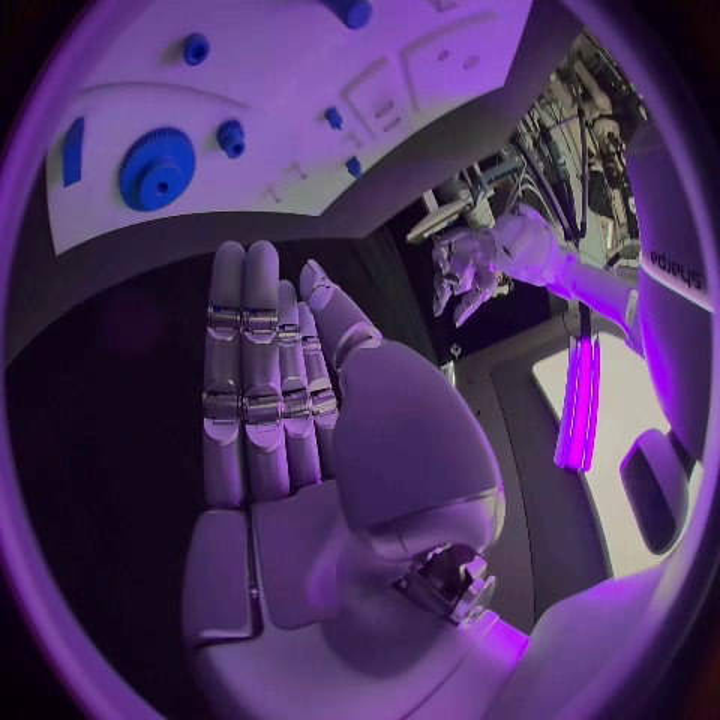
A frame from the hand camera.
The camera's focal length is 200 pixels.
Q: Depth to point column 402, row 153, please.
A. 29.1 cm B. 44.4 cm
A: A
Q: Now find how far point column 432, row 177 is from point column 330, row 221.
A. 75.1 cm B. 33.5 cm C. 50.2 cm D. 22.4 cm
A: B
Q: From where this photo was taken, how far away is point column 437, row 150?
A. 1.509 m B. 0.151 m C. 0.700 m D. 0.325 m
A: D
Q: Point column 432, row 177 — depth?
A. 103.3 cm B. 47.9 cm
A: B
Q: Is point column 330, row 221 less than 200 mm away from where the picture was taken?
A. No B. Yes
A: A
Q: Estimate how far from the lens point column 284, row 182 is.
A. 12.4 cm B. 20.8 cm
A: B
